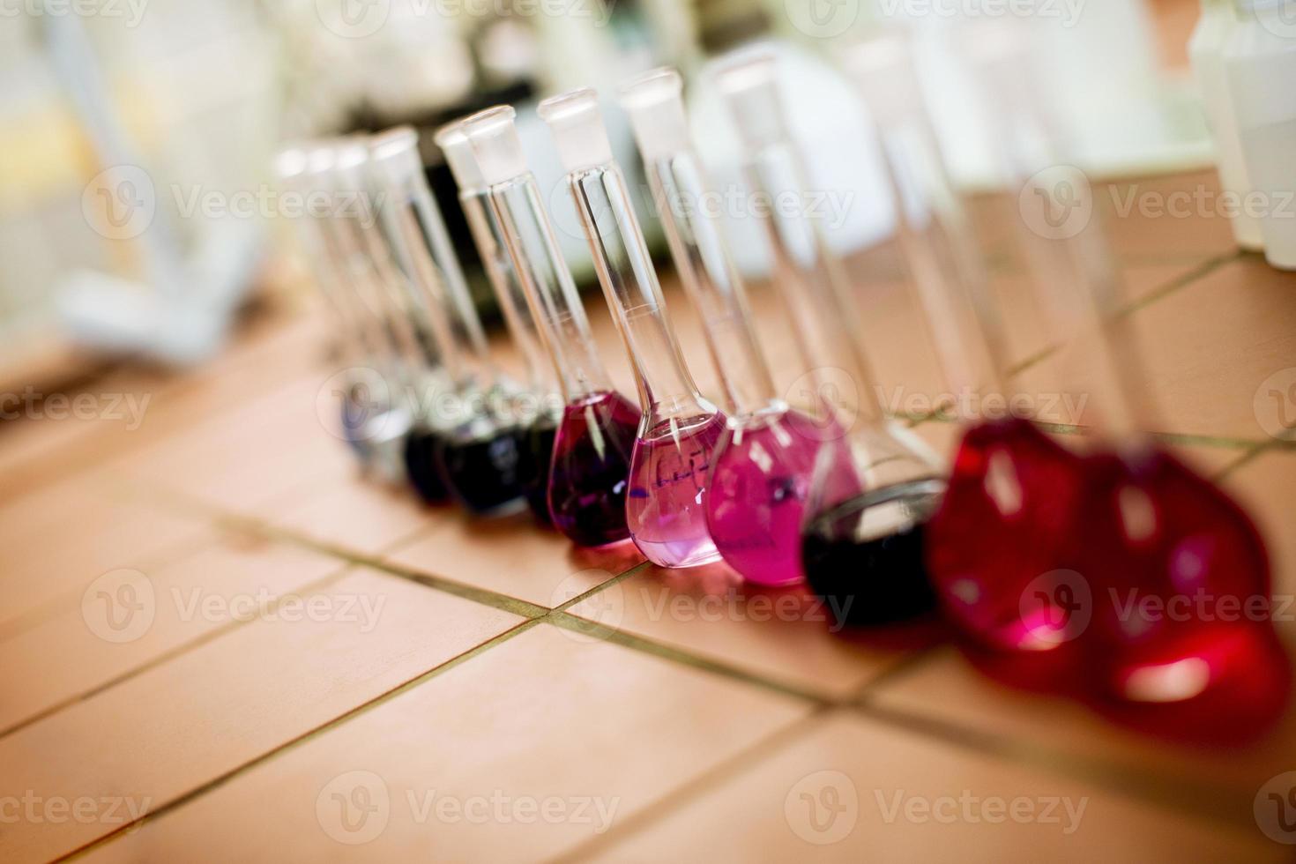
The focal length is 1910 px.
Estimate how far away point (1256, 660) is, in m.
0.432
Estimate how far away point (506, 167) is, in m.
0.583
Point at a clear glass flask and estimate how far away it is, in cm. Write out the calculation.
Pixel: (1133, 469)
Edge pixels: (998, 29), (1210, 733)
Apparent span = sqrt((1210 - 998)**2 + (733 - 29)**2) = 735 px
True span ~ 16.5 cm
Depth = focal length * true span / apparent span = 1910 * 16.5 / 735 = 42.9 cm
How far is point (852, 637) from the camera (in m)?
0.503
